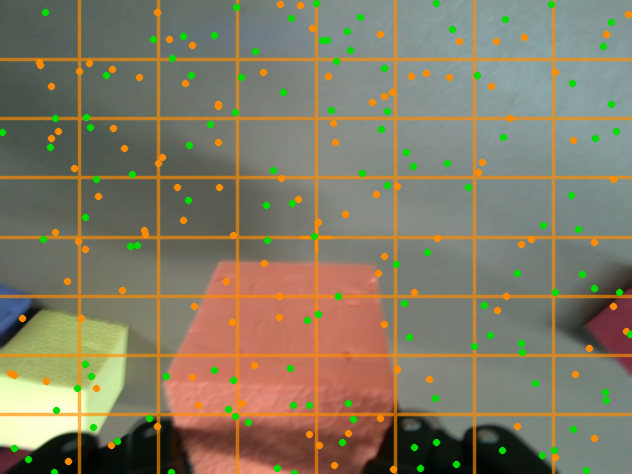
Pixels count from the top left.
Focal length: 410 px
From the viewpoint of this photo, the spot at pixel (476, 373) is 311 mm away.
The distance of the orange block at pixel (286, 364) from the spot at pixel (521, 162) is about 196 mm.
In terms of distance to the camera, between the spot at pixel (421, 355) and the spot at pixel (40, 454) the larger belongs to the spot at pixel (421, 355).
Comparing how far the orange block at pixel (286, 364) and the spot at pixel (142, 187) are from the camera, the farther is the spot at pixel (142, 187).
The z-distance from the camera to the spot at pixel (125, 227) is 257 mm.
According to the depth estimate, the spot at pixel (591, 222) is 252 mm from the camera.
